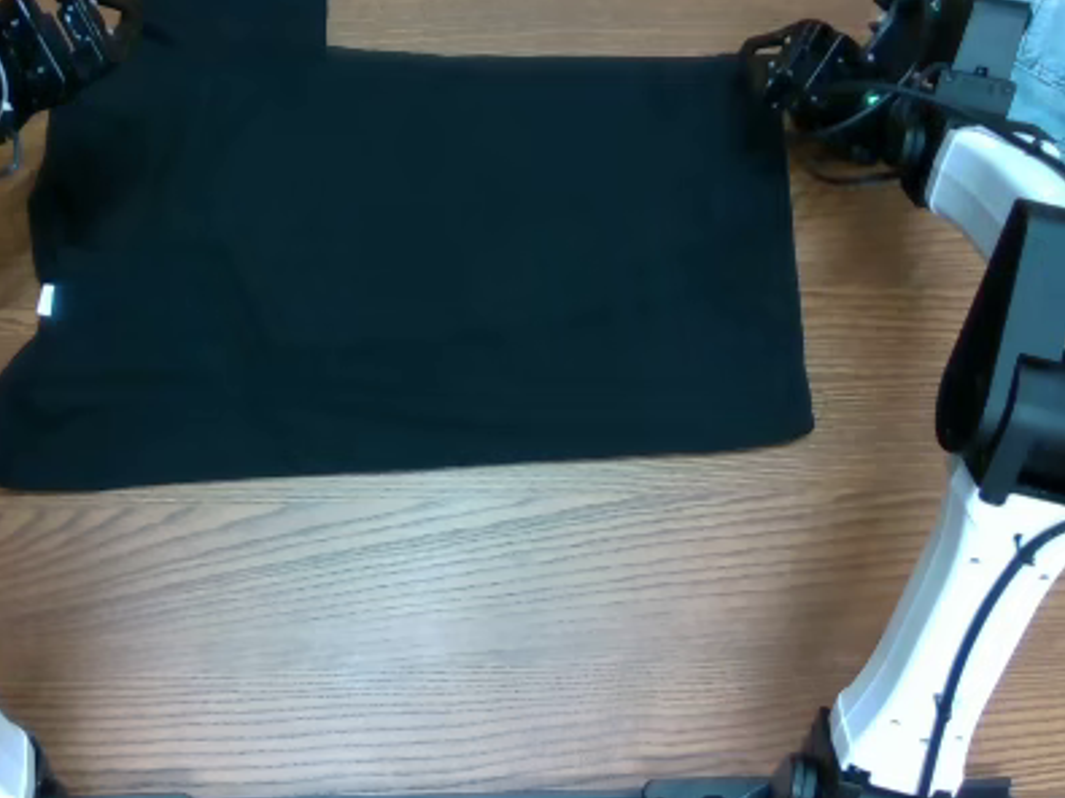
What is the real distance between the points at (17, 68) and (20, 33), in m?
0.02
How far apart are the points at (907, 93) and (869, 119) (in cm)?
3.0
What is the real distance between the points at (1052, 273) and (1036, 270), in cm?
0.7
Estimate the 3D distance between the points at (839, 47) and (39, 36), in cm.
56.5
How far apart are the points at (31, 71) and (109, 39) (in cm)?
5.4
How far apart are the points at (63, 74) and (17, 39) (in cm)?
3.8
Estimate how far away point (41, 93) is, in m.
0.79
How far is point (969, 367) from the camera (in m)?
0.60
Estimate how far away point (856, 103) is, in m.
0.89
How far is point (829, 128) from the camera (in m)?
0.92
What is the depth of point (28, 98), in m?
0.79
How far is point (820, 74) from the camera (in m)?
0.90
